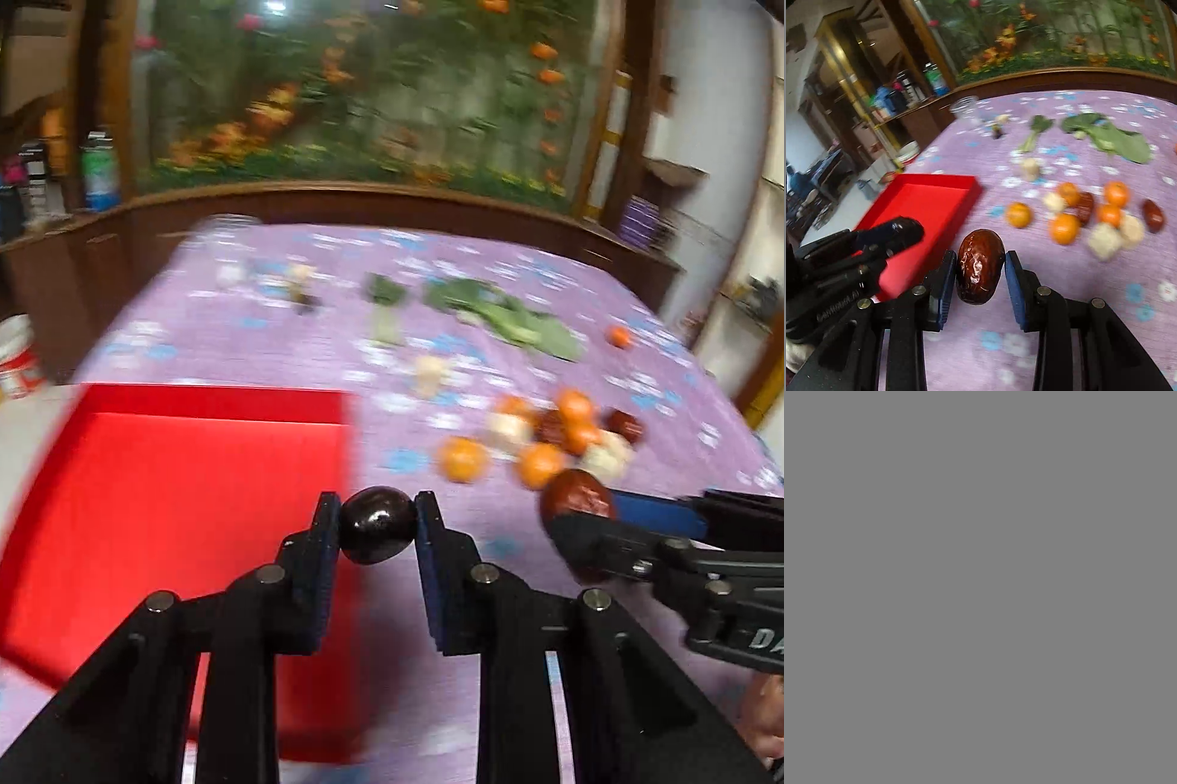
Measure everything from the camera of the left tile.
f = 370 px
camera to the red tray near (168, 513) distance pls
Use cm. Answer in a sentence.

The camera sees the red tray near (168, 513) at a depth of 20.3 centimeters.

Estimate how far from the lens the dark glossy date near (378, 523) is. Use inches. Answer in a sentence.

The distance from the camera to the dark glossy date near (378, 523) is 4.3 inches.

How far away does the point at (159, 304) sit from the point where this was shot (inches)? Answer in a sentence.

The point at (159, 304) has a depth from the camera of 15.4 inches.

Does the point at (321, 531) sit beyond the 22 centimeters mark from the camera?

No

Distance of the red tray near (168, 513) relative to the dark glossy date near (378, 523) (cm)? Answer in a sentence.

Taking depth into account, the dark glossy date near (378, 523) and the red tray near (168, 513) are 17.4 centimeters apart.

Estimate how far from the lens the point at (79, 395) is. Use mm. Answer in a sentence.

The range from the camera to the point at (79, 395) is 224 millimeters.

